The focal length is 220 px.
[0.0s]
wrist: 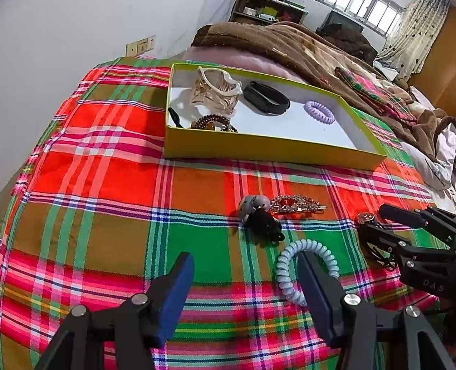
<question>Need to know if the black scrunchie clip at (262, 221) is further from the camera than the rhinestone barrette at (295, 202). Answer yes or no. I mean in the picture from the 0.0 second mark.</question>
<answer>no</answer>
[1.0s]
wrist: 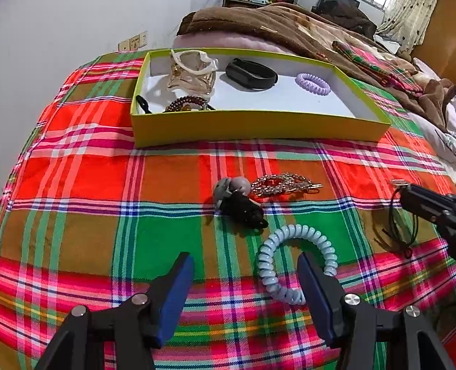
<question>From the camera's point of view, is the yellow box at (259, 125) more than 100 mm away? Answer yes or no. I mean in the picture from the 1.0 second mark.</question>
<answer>yes</answer>
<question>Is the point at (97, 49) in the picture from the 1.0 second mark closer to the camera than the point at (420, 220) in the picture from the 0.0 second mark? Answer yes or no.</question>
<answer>no</answer>
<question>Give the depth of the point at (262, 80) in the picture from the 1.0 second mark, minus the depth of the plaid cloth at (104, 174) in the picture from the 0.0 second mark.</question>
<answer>81 mm</answer>
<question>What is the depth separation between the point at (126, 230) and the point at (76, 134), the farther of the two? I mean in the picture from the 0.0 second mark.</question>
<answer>approximately 39 mm</answer>
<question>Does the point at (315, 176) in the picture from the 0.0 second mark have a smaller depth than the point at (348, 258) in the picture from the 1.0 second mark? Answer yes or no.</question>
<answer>no</answer>
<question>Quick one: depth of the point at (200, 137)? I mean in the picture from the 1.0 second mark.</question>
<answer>approximately 179 mm</answer>
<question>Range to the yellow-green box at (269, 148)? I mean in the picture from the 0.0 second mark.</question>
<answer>approximately 202 mm</answer>
